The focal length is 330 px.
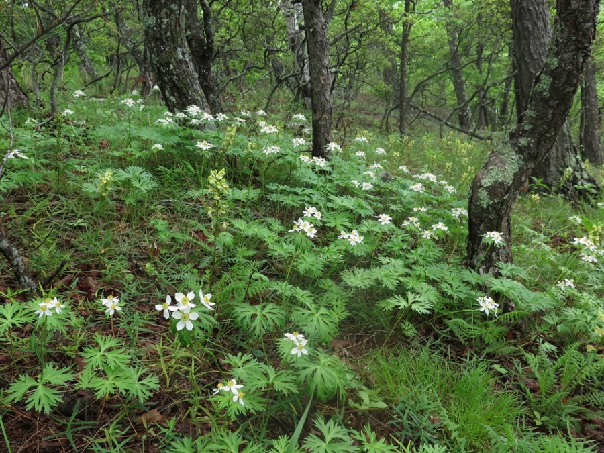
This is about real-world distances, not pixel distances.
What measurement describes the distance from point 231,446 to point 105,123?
15.4 feet

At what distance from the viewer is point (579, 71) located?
2594 mm

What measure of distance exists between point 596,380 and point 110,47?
15.6m

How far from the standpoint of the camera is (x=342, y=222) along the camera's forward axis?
2.96 metres

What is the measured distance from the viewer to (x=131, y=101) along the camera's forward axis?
13.9 ft

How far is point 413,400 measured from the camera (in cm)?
204

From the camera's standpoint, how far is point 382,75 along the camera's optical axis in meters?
23.8

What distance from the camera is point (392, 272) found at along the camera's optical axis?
102 inches

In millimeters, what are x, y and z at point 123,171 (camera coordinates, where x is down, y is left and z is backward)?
(-520, 1689, -3096)

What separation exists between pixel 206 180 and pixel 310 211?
1.51 meters

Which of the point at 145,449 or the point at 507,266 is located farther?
the point at 507,266

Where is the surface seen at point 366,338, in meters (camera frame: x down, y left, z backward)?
(0.86, -0.50, -2.53)

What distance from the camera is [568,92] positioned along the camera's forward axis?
8.73 ft

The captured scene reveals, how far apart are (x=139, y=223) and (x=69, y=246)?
600mm

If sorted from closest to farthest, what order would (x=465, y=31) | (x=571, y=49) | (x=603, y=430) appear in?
(x=603, y=430), (x=571, y=49), (x=465, y=31)

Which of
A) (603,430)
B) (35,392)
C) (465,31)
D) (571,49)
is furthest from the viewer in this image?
(465,31)

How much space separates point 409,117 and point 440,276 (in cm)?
1361

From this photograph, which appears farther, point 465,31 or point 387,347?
point 465,31

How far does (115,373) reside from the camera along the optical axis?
171 centimetres

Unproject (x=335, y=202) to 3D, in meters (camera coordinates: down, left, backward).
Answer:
(-0.24, -0.34, -3.32)

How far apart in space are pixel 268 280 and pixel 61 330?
4.13ft

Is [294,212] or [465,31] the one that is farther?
[465,31]

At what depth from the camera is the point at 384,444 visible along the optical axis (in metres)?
1.61
